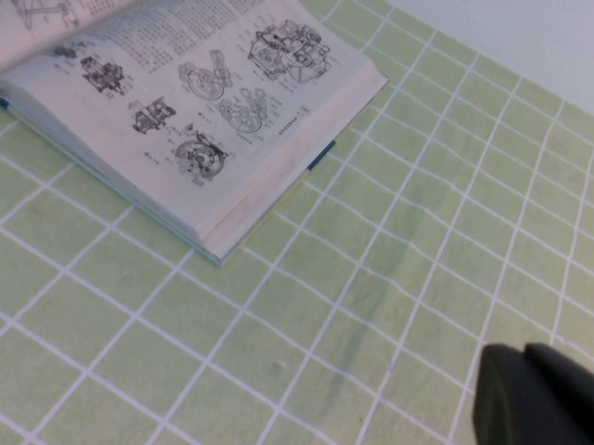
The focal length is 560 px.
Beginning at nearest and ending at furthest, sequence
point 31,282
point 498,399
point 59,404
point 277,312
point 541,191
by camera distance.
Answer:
1. point 498,399
2. point 59,404
3. point 31,282
4. point 277,312
5. point 541,191

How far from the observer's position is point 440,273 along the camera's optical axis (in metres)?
0.404

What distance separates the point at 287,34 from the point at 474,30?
0.206 meters

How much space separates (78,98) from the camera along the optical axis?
364mm

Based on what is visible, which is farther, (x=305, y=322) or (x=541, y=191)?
(x=541, y=191)

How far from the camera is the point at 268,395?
12.47 inches

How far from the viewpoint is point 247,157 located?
40.0 centimetres

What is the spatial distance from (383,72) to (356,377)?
0.301 meters

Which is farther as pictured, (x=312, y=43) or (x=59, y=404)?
(x=312, y=43)

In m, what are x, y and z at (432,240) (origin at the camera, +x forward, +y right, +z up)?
(0.420, 0.102, -0.005)

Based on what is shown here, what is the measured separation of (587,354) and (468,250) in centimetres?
10.8

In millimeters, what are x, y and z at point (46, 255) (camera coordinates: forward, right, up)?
(325, -142, -12)

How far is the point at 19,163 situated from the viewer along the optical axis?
0.353m

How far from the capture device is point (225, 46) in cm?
44.7

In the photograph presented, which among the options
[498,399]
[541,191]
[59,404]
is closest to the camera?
[498,399]

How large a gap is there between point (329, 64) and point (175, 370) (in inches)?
11.87

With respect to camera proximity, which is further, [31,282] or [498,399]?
[31,282]

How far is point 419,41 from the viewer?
561mm

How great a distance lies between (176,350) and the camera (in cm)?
31.6

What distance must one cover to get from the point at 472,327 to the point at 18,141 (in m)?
0.323

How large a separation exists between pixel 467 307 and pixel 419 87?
0.228 m

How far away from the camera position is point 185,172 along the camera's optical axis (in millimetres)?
372

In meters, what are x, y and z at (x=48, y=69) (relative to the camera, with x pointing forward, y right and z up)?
(0.366, -0.159, 0.107)
